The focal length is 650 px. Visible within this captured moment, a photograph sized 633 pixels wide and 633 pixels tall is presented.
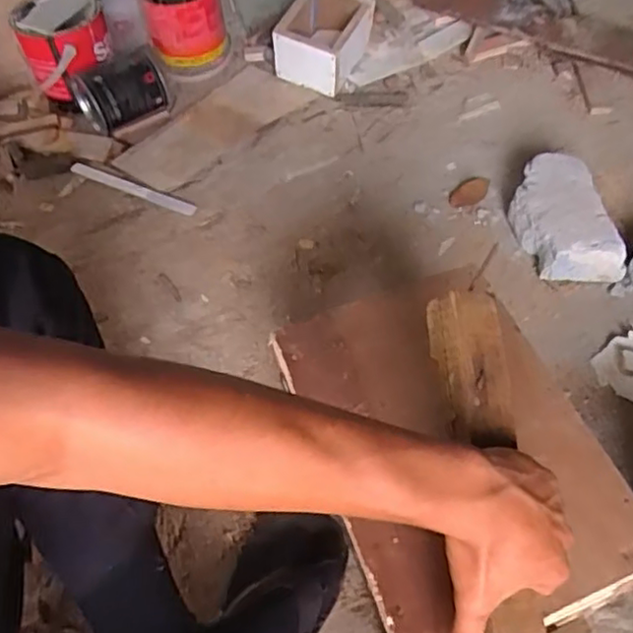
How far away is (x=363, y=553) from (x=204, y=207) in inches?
27.98

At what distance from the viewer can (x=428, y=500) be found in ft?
1.23

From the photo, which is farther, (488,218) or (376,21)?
(376,21)

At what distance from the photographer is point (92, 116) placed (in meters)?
1.15

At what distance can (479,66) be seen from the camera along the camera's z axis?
1.23m

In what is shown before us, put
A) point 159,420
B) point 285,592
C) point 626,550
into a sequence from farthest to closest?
point 285,592, point 626,550, point 159,420

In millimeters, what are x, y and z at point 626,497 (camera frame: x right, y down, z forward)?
(250, 146, 516)

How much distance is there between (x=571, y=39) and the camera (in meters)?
1.22

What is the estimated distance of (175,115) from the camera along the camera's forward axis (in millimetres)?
1165

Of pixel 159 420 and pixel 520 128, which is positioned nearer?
pixel 159 420

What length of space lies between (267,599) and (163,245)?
0.56 metres

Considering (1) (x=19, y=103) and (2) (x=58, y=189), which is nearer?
(2) (x=58, y=189)

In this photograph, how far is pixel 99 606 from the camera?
55.7cm

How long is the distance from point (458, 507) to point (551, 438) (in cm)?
21.0

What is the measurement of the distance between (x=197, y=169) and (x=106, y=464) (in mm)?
845

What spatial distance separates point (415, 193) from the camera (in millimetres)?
1043

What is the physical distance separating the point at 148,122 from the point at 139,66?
94 millimetres

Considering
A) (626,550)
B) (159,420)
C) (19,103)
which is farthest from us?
(19,103)

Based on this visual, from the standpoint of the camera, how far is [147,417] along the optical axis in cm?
31.0

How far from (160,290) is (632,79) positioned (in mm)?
902

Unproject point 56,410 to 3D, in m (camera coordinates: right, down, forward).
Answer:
(-0.114, 0.041, 0.291)

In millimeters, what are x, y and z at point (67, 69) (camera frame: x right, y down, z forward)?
(-416, -414, 1096)

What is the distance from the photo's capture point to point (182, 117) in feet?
3.83
